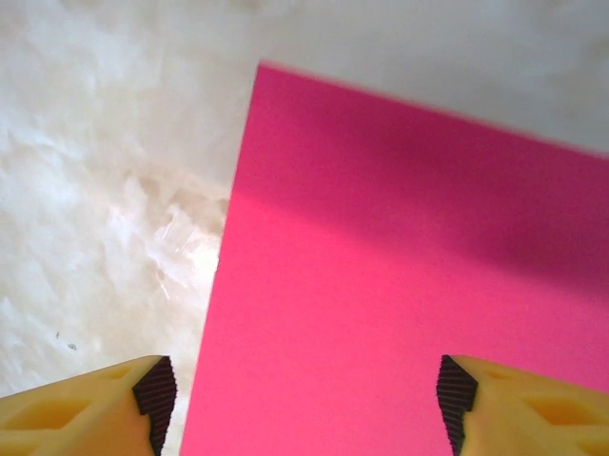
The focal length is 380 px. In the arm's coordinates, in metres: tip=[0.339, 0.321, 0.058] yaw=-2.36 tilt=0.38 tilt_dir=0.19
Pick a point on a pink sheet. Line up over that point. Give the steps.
Pink sheet: pixel (401, 235)
Where the gripper would land: (346, 299)
Error right in the image ~ 0.018 m
Error up in the image ~ 0.026 m
Image right, in the arm's axes = (cos(yaw), sin(yaw)) = (cos(-2.36), sin(-2.36)) = (-0.710, -0.704)
Image up, in the arm's axes = (-sin(yaw), cos(yaw)) = (0.704, -0.710)
Move = error right * image right + error up * image up = 0.018 * (-0.710, -0.704) + 0.026 * (0.704, -0.710) = (0.006, -0.031) m
Goal = tip + move = (0.339, 0.321) + (0.006, -0.031) = (0.345, 0.290) m
Distance to move = sqrt(0.006**2 + (-0.031)**2) = 0.032 m
Lined up before moving (within 0.02 m)? 0.032 >= 0.02, so no
